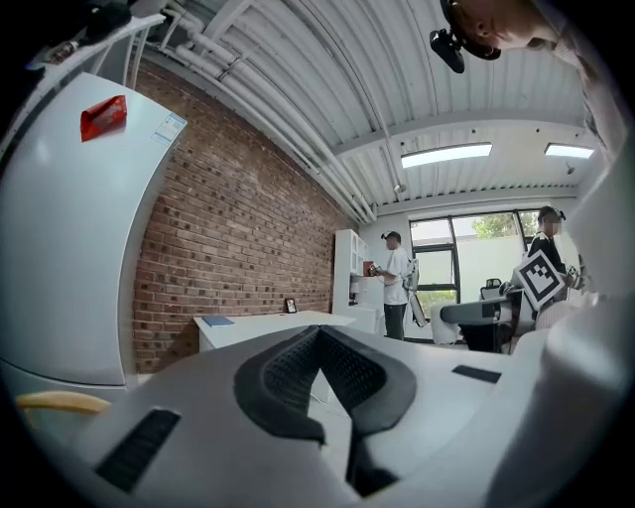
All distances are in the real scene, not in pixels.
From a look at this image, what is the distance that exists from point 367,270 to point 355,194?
4.029 feet

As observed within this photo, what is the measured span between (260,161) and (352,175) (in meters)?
1.509

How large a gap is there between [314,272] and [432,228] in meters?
2.729

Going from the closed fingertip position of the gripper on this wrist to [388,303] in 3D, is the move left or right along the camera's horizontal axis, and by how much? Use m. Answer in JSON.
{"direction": "right", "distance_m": 0.901}

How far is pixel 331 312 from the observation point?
84.55 inches

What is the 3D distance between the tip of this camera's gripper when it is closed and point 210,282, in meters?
1.075

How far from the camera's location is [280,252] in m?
1.431

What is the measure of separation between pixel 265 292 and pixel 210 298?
468mm

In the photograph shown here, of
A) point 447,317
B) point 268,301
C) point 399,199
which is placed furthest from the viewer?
point 399,199

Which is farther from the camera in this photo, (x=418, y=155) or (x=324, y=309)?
(x=324, y=309)

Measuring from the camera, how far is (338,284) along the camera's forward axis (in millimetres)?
2050

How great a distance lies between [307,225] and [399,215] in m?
2.210

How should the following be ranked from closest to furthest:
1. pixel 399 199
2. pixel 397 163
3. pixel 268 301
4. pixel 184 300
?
1. pixel 184 300
2. pixel 268 301
3. pixel 397 163
4. pixel 399 199

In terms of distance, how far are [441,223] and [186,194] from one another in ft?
12.958

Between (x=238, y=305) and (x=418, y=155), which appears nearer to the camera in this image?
(x=238, y=305)

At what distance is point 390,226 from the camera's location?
292.6 cm

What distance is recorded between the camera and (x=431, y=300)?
2.538 meters

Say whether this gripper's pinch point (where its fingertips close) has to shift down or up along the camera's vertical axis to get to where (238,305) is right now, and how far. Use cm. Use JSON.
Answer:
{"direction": "down", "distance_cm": 33.4}

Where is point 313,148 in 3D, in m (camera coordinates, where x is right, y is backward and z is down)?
(-0.027, -1.559, -1.262)

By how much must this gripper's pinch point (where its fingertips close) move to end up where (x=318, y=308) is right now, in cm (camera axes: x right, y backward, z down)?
(4.0, -178.3, 64.2)

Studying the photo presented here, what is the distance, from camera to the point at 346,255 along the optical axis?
206.9 cm

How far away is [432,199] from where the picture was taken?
2429 millimetres

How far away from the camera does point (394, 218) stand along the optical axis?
9.551 ft

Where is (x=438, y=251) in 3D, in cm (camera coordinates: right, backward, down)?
(251.8, -258.4, -6.8)

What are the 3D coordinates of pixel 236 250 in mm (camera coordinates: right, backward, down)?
(-601, -1071, -33)

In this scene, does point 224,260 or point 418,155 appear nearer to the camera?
point 224,260

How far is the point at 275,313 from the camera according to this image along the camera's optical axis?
4.361 feet
